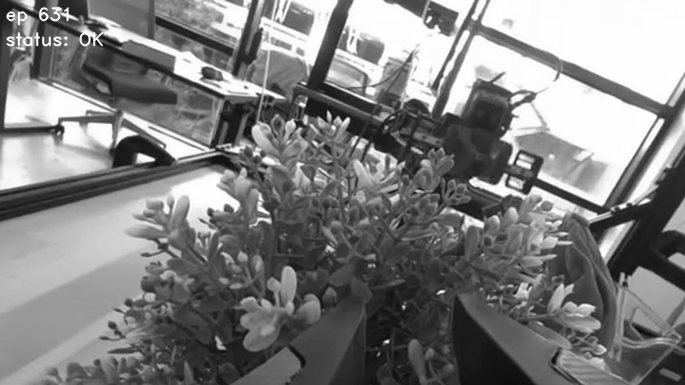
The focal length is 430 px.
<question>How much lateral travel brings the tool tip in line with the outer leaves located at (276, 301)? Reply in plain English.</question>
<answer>I'd say 3.8 cm left.</answer>
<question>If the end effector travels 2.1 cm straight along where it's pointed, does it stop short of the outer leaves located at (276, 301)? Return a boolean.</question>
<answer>False</answer>
